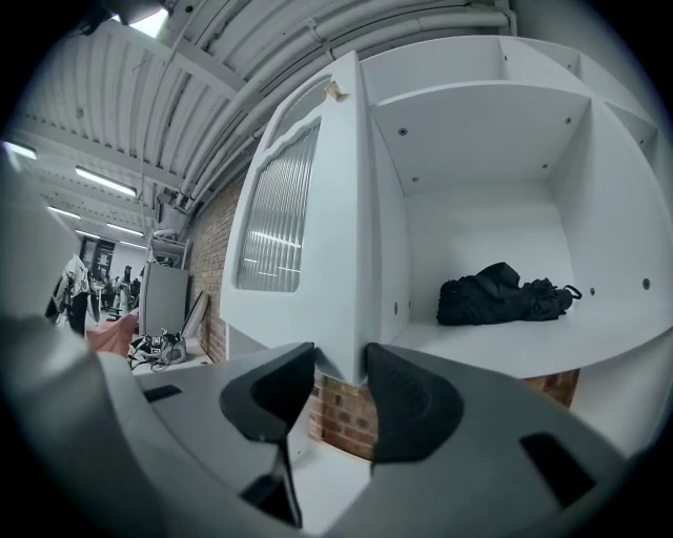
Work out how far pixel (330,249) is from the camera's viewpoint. about 11.7 centimeters
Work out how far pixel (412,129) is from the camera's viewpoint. about 19.7 centimeters
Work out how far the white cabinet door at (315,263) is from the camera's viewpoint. about 12.1 centimeters
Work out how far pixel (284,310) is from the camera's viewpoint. about 13.3 centimeters
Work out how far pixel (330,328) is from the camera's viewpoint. about 10.8 centimeters
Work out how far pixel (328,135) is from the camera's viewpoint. about 13.8 centimeters
